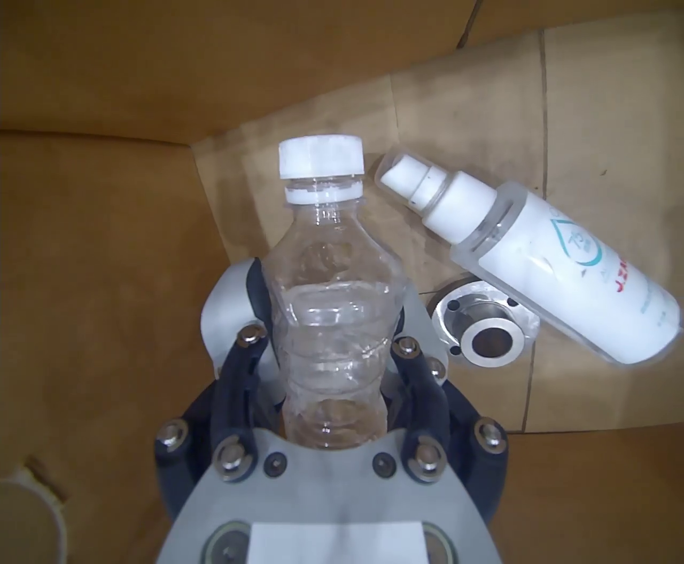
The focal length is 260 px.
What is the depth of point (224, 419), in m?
0.068
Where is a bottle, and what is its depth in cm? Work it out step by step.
Location: (335, 287)
Edges: (271, 299), (405, 281)
Apparent span = √((405 − 271)² + (299 − 281)²) = 135 px
Actual span ≈ 5.6 cm
Distance = focal length × actual span ÷ apparent span = 260 × 5.6 ÷ 135 = 10.8 cm
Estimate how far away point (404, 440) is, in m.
0.063
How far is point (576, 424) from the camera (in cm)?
15.4
